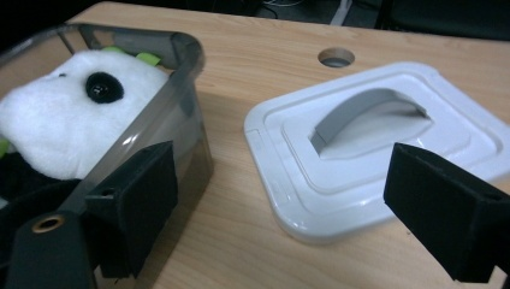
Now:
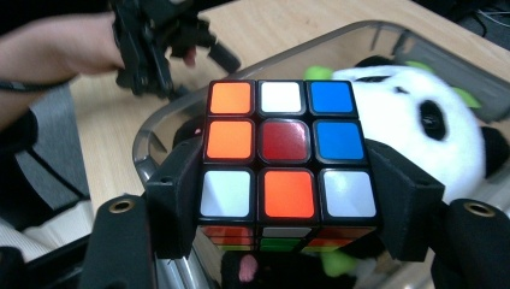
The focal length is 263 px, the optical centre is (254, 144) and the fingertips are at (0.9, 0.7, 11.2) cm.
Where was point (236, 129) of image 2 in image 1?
out of view
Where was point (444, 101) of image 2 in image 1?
[109, 68]
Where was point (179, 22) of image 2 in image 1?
out of view
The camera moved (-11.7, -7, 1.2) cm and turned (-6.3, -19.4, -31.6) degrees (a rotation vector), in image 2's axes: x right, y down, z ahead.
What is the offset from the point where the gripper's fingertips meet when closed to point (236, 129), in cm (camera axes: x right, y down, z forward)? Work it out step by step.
Match in image 1: out of view, so can't triangulate
Depth: about 9.4 cm
Right of the camera = (x - centre x) * depth / focal length = (236 - 254) * 9.4 / 263 = -0.6 cm
Down from the camera = (y - centre y) * depth / focal length = (129 - 144) * 9.4 / 263 = -0.5 cm
From the fingertips = (right, down, depth) - fingertips = (-0.6, -0.5, 9.4) - (0.9, 0.7, 11.2) = (-1.5, -1.2, -1.8) cm
Would closing now pinch that exact spot? maybe
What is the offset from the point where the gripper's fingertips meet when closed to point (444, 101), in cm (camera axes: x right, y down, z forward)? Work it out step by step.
Match in image 1: (109, 68)
Lens distortion: small
Without the rotation = (109, 68) rotated by (6.3, 19.4, 31.6) degrees = (266, 5)
Disparity in x = 266 - 444 = -178 px
Pixels from centre = 266 - 254 = 12 px
Depth = (focal length * move right - pixels from centre * move ahead) / disparity = (263 * (-11.7) - 12 * 1.2) / (-178) = (-3077.1 - 14.4) / (-178) = -3091.5 / (-178) = 17.4 cm
Right of the camera = (x - centre x) * depth / focal length = (444 - 254) * 17.4 / 263 = 12.6 cm
Down from the camera = (y - centre y) * depth / focal length = (101 - 144) * 17.4 / 263 = -2.8 cm
From the fingertips = (right, down, depth) - fingertips = (12.6, -2.8, 17.4) - (0.9, 0.7, 11.2) = (11.7, -3.5, 6.2) cm
Would closing now pinch that exact spot? no
